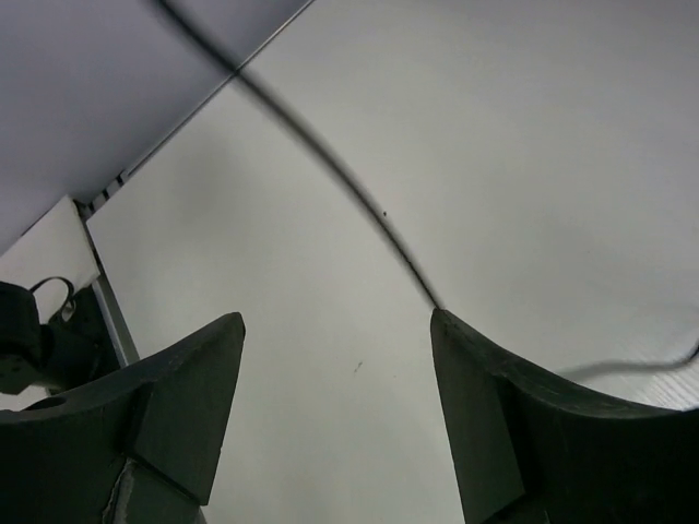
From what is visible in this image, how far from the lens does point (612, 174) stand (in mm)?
338

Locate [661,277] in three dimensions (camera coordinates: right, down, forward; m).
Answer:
(0.216, 0.009, 0.297)

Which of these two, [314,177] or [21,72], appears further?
[21,72]

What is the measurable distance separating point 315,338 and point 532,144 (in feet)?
0.842

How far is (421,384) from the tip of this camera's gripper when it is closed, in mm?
209

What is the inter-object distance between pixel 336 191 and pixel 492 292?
0.188 metres

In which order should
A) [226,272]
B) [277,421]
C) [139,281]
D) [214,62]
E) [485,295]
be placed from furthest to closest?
[214,62] > [139,281] > [226,272] > [277,421] > [485,295]

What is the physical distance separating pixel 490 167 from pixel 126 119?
50.8 cm

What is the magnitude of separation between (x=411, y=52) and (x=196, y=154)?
294 millimetres

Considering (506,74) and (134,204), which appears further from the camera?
(134,204)

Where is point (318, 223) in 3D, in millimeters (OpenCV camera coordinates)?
(-33, -42, 435)

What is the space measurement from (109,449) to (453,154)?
1.261ft

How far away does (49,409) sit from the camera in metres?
0.068

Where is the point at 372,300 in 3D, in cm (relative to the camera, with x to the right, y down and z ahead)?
(1.9, 3.1, 38.0)

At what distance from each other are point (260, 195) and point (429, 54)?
0.787 feet

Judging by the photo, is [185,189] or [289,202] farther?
[185,189]

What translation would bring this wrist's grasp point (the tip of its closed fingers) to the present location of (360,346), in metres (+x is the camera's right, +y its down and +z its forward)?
(0.013, 0.050, 0.218)

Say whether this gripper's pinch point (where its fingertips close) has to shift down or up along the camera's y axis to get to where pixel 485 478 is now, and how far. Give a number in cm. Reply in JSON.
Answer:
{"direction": "down", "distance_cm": 2.6}

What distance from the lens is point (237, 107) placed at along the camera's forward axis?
55.9cm

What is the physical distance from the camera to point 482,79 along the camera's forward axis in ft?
1.385

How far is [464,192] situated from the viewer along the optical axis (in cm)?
38.3

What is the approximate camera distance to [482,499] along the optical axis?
0.308 ft

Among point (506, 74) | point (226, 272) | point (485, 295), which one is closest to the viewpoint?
point (485, 295)

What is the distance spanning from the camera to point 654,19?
37.3 centimetres

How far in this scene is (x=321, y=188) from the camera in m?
0.451

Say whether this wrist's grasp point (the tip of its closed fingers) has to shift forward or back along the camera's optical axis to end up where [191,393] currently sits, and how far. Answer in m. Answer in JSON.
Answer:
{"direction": "back", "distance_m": 0.048}

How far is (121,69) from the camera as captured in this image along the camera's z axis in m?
0.559
